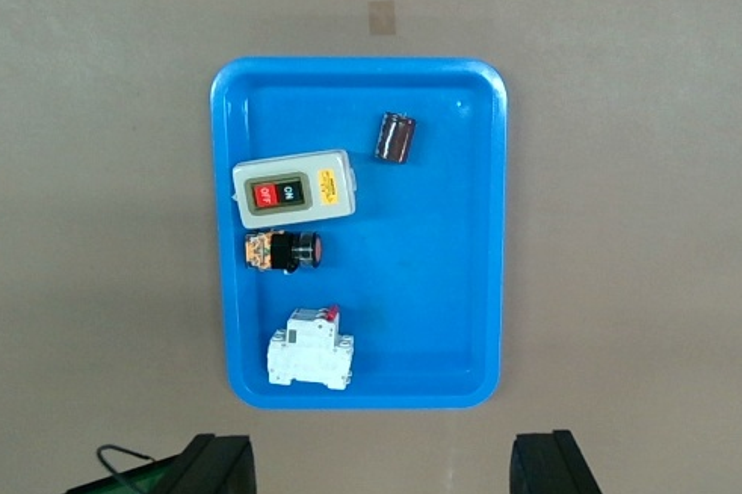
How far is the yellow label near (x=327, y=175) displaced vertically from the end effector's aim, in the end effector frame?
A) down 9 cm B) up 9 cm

B)

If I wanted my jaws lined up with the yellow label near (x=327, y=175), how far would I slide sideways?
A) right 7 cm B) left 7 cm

B)

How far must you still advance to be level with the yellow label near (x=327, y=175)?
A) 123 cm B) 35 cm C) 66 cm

B)

